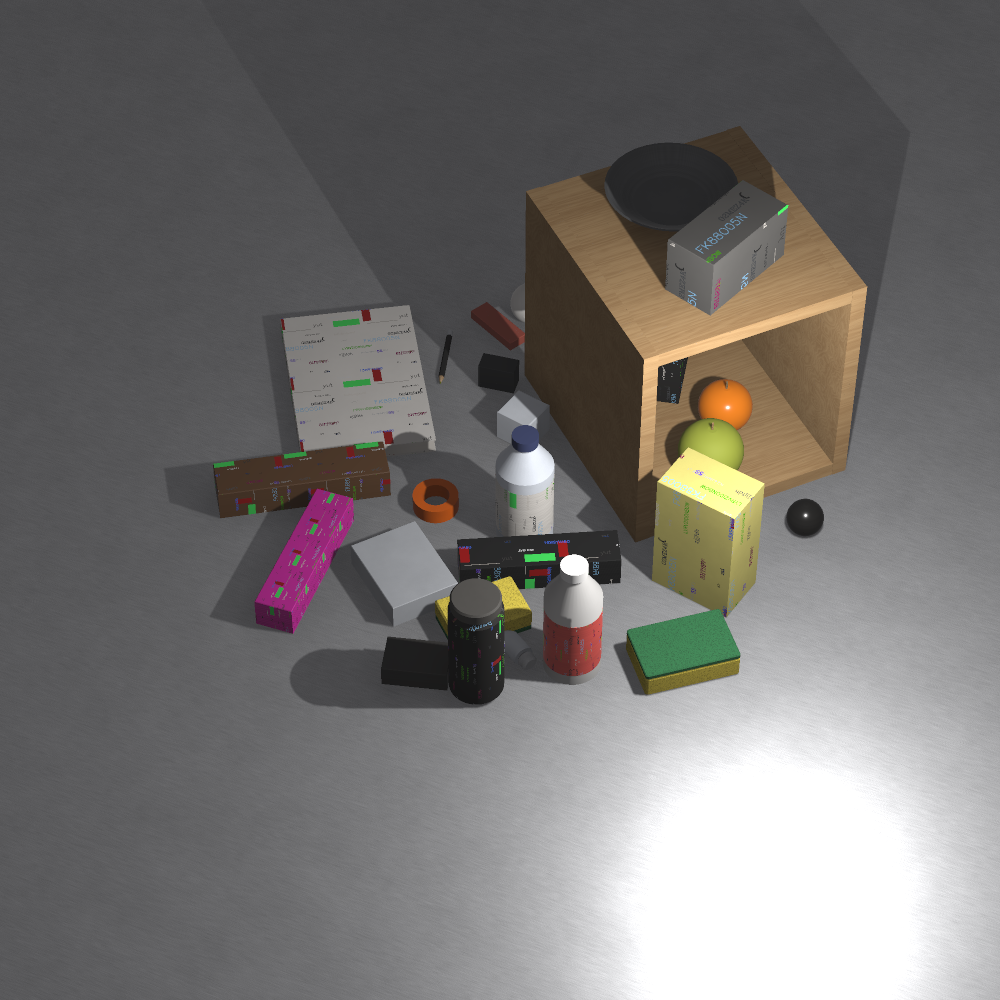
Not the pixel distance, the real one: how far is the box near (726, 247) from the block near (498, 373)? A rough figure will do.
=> Approximately 0.4 m.
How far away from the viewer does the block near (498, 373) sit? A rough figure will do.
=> Approximately 3.6 m.
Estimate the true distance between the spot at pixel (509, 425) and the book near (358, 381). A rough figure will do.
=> Approximately 0.2 m.
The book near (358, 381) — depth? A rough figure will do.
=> Approximately 3.6 m.
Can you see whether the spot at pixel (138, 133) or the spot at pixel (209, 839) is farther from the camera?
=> The spot at pixel (138, 133).
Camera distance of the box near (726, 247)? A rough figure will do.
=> Approximately 3.3 m.
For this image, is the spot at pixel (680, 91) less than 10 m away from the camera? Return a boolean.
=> True
